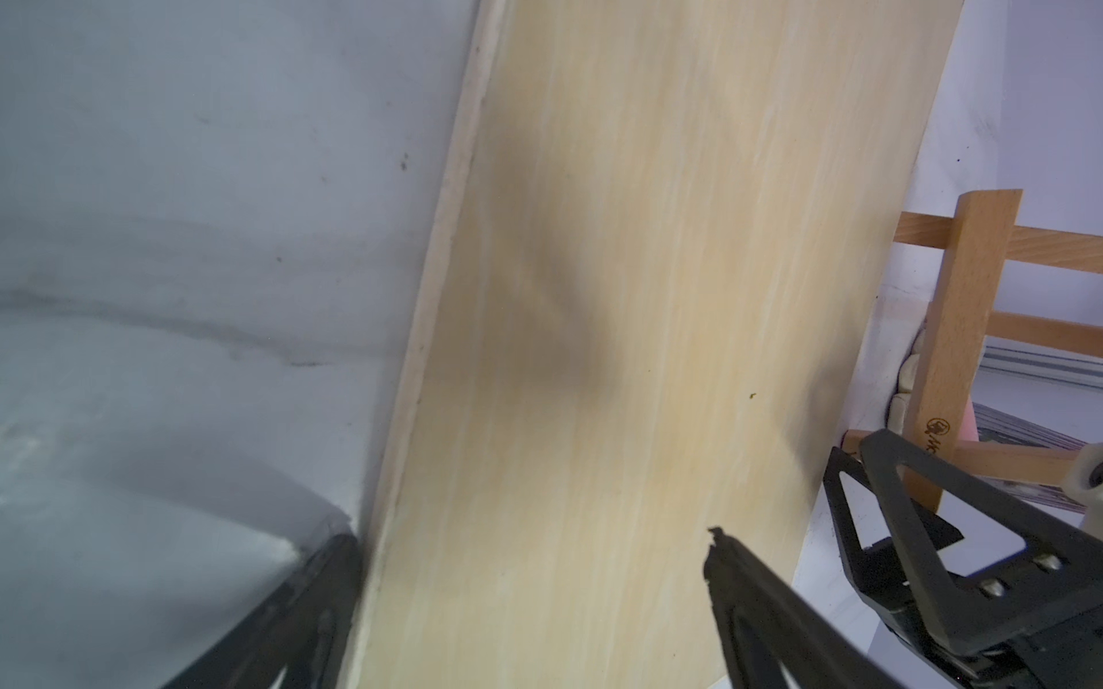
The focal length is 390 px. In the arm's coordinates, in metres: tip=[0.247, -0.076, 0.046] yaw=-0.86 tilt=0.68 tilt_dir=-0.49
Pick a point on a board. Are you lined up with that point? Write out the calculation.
Board: pixel (687, 144)
Where the gripper would land, going straight down: (502, 514)
Offset right in the image ≈ 0.070 m
Offset up in the image ≈ 0.100 m
Image right, in the arm's axes = (cos(yaw), sin(yaw)) = (cos(-0.86), sin(-0.86)) = (0.652, -0.758)
Image up, in the arm's axes = (-sin(yaw), cos(yaw)) = (0.758, 0.652)
Move = offset right × image right + offset up × image up = 0.070 × (0.652, -0.758) + 0.100 × (0.758, 0.652) = (0.121, 0.012) m
Target = tip + move = (0.247, -0.076) + (0.121, 0.012) = (0.368, -0.064) m
Distance to move = √(0.121² + 0.012²) = 0.122 m
Lined up (within 0.02 m)? 0.122 ≥ 0.02, so no
